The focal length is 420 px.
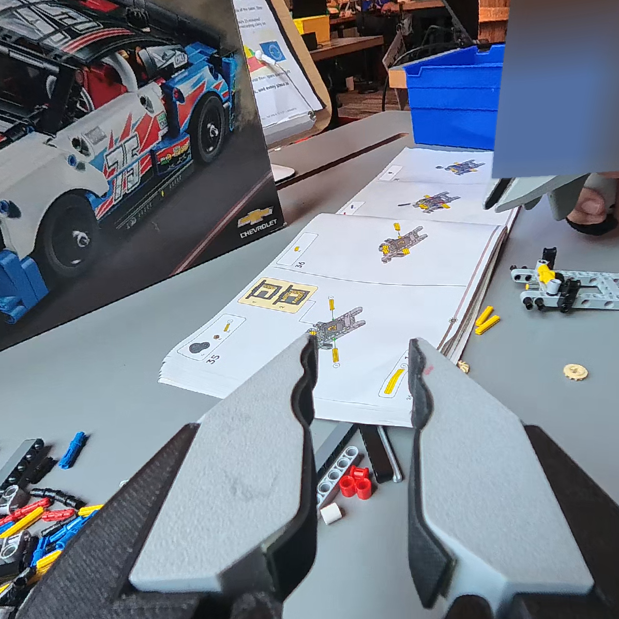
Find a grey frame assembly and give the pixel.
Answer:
[577, 286]

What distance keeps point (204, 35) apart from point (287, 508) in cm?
42.2

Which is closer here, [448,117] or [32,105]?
[32,105]

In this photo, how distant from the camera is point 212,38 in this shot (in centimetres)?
40.5

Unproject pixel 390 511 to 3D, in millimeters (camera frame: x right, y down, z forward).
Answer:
(38, 97, 180)

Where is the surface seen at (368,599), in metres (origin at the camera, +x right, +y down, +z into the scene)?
(0.024, 0.118, 0.150)

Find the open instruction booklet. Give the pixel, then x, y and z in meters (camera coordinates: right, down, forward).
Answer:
(352, 270), at (0.041, -0.030, 0.378)

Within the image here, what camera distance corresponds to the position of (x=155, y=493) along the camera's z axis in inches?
3.01

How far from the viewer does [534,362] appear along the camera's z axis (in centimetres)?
24.4

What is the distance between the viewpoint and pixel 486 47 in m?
0.800

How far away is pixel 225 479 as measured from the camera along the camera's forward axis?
0.257 ft

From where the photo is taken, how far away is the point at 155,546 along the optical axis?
6.6cm

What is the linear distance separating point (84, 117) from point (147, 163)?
0.164 ft

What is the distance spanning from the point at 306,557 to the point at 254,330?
0.864 ft

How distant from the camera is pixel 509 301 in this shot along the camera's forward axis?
30.6cm

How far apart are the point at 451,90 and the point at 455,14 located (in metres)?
0.470

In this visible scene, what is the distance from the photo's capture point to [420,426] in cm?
9.8

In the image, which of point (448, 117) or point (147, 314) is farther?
point (448, 117)

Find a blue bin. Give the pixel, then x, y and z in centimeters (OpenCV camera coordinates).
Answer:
[454, 98], at (21.0, -28.7, 62.5)
